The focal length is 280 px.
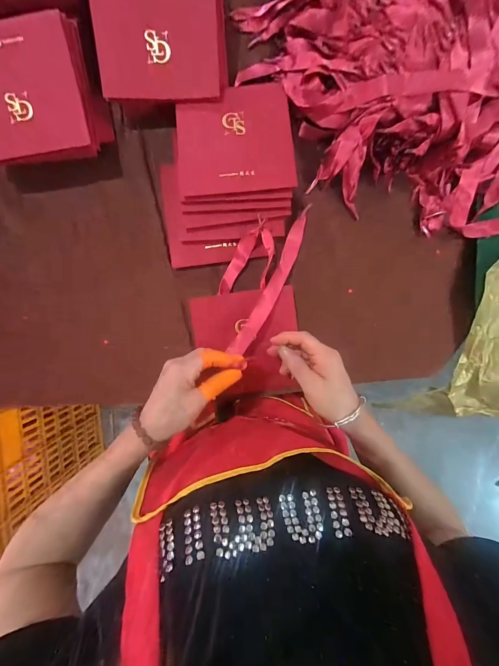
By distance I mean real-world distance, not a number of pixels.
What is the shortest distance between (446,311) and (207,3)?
0.468 m

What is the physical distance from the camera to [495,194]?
0.356 meters

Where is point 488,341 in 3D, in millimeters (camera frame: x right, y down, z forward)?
(325, 12, 377)

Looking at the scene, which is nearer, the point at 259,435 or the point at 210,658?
the point at 210,658

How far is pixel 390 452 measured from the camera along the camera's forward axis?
1.061 ft

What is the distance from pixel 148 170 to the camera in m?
0.375

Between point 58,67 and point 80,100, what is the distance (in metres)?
0.037

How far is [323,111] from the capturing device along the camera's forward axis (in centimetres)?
34.1

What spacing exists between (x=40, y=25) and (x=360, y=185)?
40.7cm

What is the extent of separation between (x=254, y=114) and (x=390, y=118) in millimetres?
159

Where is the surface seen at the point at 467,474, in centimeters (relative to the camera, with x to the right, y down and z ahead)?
(72.6, 46.9, 92.2)

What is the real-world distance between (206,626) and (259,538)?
0.177 ft

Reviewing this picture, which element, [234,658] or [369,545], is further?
[369,545]

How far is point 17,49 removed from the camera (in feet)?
1.016

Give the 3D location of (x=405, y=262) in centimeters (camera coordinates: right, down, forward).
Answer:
(21.3, -9.6, 38.0)

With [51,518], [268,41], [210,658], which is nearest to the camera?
[210,658]

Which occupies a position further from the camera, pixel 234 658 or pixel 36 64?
pixel 36 64

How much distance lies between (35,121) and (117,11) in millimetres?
155

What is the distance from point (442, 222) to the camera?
374 millimetres

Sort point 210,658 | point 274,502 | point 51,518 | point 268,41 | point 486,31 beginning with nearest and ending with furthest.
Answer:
point 210,658, point 274,502, point 51,518, point 486,31, point 268,41

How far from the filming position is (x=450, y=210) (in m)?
0.366

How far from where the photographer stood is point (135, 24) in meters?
0.317

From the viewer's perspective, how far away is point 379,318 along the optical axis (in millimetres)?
393
